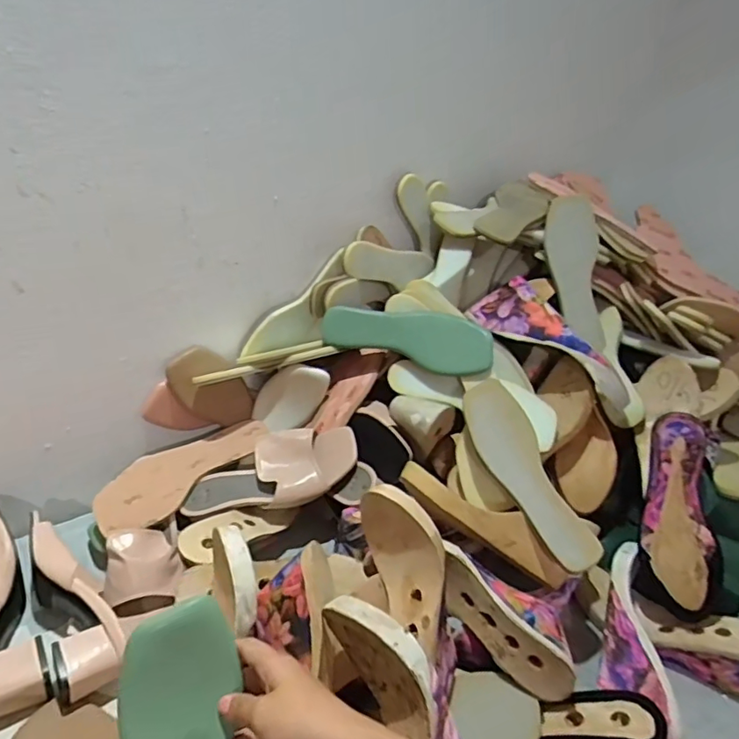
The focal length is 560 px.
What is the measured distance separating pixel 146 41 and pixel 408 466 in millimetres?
534

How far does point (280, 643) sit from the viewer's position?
0.52 m

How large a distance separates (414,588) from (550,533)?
6.61 inches

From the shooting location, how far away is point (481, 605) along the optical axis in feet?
1.94

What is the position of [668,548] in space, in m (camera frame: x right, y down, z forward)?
(0.348, 0.208, 0.655)

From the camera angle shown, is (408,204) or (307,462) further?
(408,204)

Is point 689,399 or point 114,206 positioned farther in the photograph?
point 689,399

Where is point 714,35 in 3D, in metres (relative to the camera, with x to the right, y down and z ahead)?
(0.553, -0.534, 0.899)

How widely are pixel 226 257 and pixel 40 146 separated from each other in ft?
0.76

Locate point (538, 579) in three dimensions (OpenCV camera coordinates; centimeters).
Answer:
(19.5, 24.2, 64.7)

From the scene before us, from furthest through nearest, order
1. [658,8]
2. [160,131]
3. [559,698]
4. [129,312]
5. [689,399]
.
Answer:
[658,8] > [689,399] > [129,312] > [160,131] > [559,698]

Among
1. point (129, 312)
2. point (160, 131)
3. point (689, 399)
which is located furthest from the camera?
point (689, 399)

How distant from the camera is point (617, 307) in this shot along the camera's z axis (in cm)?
86.5

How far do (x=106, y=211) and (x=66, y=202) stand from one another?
42mm

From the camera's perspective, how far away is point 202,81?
620 mm

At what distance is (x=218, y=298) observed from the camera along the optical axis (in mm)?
741

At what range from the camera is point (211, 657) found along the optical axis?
1.331 ft

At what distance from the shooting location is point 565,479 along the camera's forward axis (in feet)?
2.50

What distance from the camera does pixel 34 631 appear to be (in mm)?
617

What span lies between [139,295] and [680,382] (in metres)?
0.73

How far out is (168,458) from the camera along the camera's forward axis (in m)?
0.73

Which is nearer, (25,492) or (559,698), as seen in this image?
(559,698)

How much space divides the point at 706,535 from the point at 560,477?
18.2 cm
